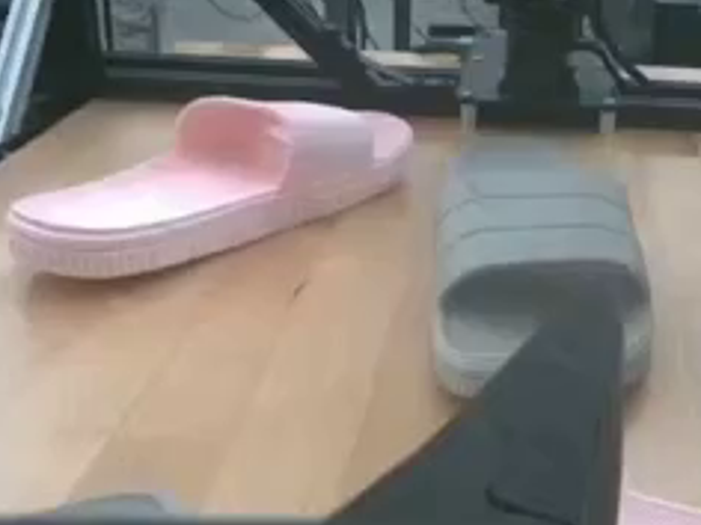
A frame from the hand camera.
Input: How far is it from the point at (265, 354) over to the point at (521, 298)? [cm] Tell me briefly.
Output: Straight-line distance, the point at (265, 354) to the point at (521, 298): 11.9 cm.
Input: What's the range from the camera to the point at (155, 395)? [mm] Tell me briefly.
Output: In this image, the depth of the point at (155, 395) is roughly 434 mm.
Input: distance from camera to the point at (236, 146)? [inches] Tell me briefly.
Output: The estimated depth of the point at (236, 146) from the camera is 23.0 in.
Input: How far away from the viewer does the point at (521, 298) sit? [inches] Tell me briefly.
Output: Looking through the camera, the point at (521, 298) is about 16.7 in away.
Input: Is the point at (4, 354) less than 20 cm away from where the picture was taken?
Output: no
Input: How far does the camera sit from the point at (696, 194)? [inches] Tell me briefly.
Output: Relative to the camera, the point at (696, 194) sits at a depth of 23.9 in.
